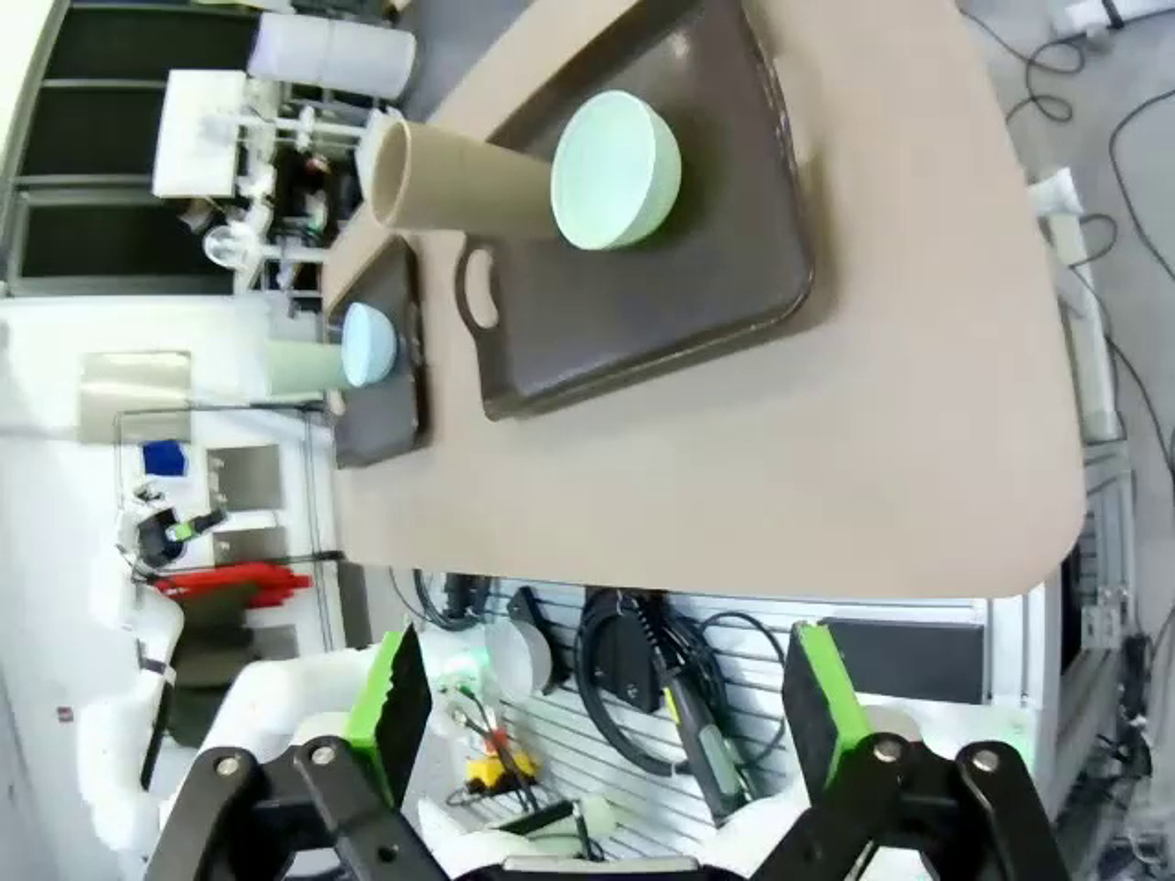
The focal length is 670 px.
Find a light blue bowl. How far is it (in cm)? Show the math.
Position in the image: (369, 334)
Edges: (369, 307), (369, 384)
Size in pixels = 384 - 307 = 77 px
Actual size: about 10.4 cm
Depth = focal length * actual size / size in pixels = 670 * 10.4 / 77 = 90.5 cm
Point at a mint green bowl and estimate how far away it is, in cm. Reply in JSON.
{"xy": [617, 156], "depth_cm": 43.8}
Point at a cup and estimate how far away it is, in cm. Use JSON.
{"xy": [437, 178], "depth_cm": 45.9}
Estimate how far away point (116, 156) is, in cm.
316.3
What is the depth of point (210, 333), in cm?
374.7
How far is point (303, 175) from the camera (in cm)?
281.7
